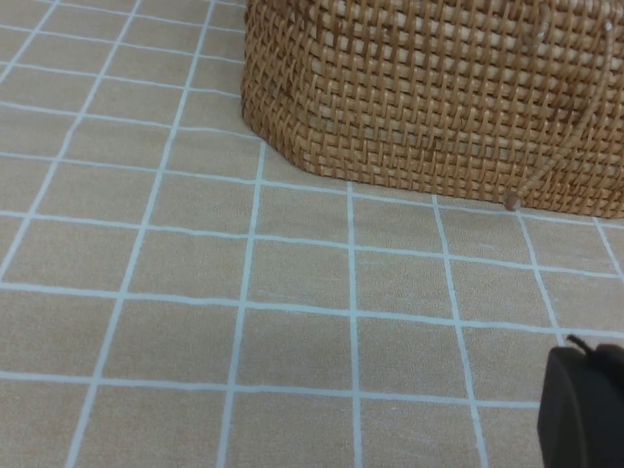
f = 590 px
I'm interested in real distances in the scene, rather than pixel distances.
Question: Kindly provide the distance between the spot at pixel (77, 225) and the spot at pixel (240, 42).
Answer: Somewhere around 20.8 centimetres.

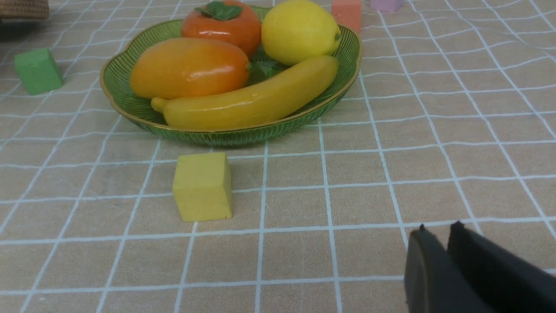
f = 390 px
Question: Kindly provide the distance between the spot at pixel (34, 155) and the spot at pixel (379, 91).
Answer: Somewhere around 33.1 centimetres.

